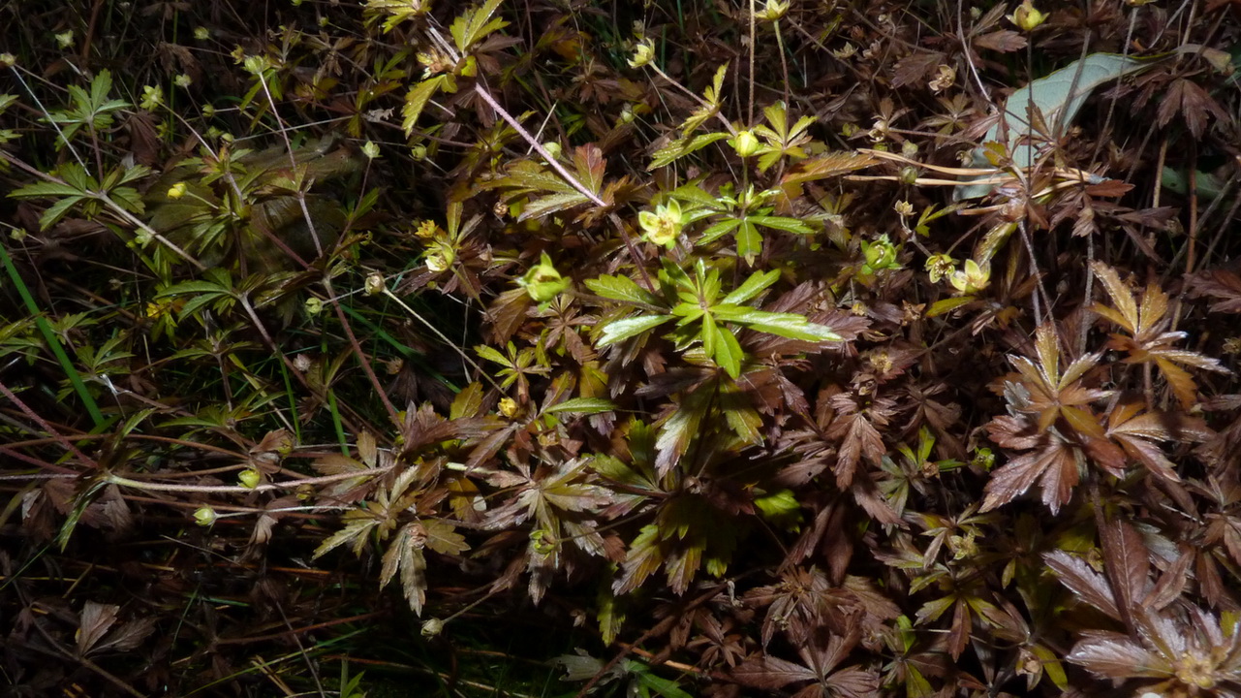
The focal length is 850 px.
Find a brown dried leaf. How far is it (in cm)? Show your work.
Position in the image: (1125, 564)
Edge pixels: (1117, 520), (1129, 617)
Apparent size = sqrt((1129 - 1117)**2 + (617 - 520)**2) = 98 px
True size ~ 1.8 cm
Distance from the camera = focal length * true size / apparent size = 850 * 1.8 / 98 = 15.6 cm
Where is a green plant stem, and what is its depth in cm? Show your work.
Position in the image: (242, 489)
Edge pixels: (106, 481), (396, 466)
Apparent size = sqrt((396 - 106)**2 + (481 - 466)**2) = 290 px
True size ~ 6.3 cm
Distance from the camera = focal length * true size / apparent size = 850 * 6.3 / 290 = 18.5 cm
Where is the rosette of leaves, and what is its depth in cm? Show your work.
Position in the image: (702, 313)
Edge pixels: (586, 283), (842, 338)
Apparent size = sqrt((842 - 586)**2 + (338 - 283)**2) = 262 px
True size ~ 4.5 cm
Distance from the camera = focal length * true size / apparent size = 850 * 4.5 / 262 = 14.6 cm
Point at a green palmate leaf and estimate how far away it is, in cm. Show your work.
Position in the image: (776, 323)
Edge pixels: (711, 308), (842, 338)
Apparent size = sqrt((842 - 711)**2 + (338 - 308)**2) = 134 px
True size ~ 2.2 cm
Distance from the camera = focal length * true size / apparent size = 850 * 2.2 / 134 = 14.0 cm
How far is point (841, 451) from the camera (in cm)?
17.5
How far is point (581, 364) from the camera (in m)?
0.202
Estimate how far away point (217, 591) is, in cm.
25.7
